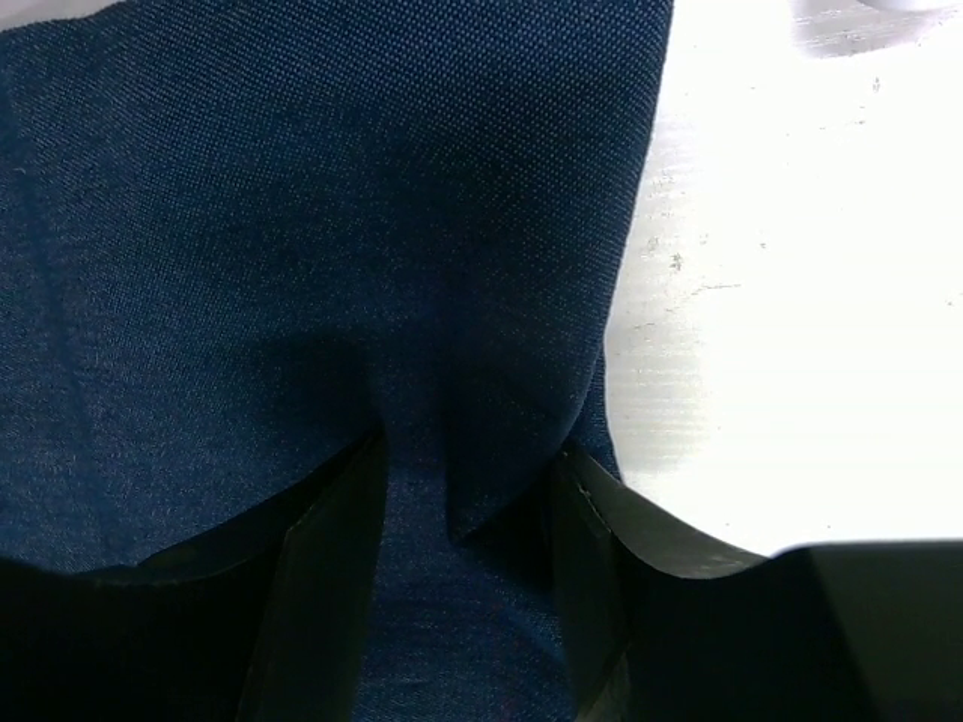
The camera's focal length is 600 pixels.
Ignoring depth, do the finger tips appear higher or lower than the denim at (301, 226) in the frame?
Lower.

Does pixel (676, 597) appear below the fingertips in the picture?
Yes.

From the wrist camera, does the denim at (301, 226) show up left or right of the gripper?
Left.

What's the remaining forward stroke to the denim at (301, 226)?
1.1in.

